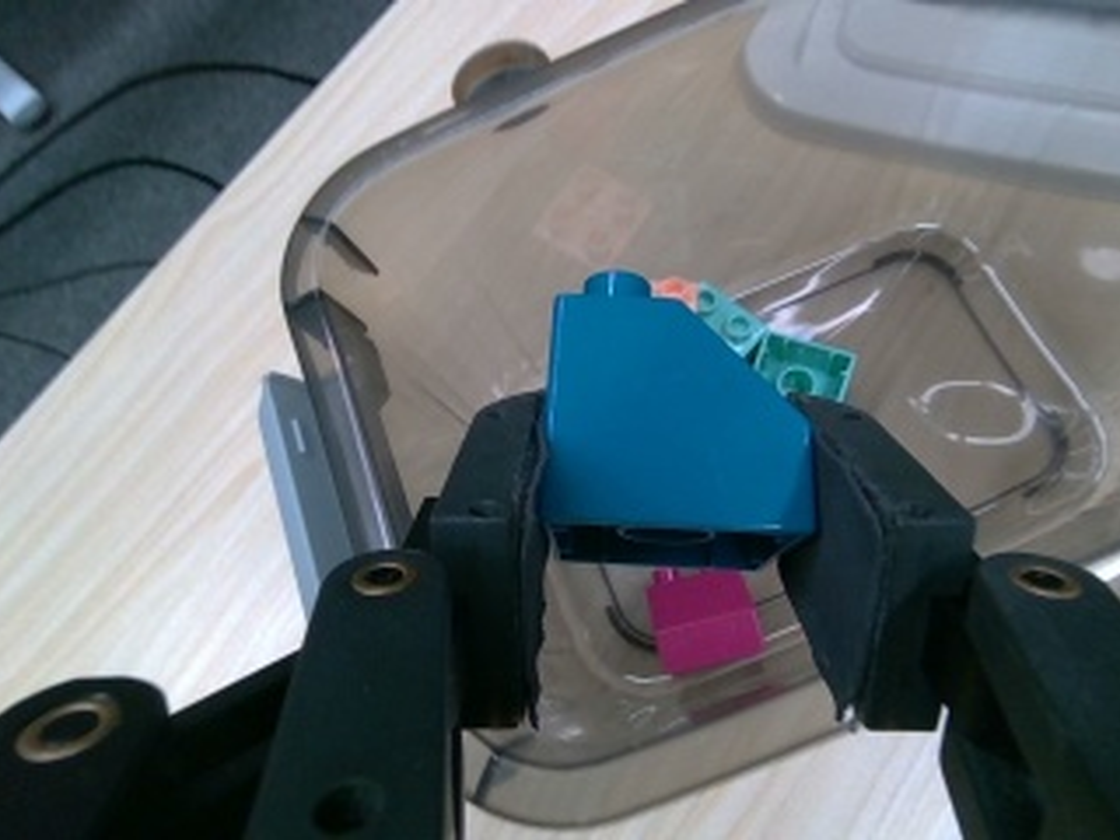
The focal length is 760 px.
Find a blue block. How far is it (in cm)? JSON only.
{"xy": [677, 484], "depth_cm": 9.4}
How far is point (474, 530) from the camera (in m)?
0.07
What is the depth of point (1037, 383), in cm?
27.6
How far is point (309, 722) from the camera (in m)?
0.05
